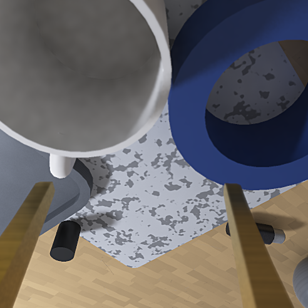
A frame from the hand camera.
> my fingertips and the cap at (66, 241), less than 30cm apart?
yes
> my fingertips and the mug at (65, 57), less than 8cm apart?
no
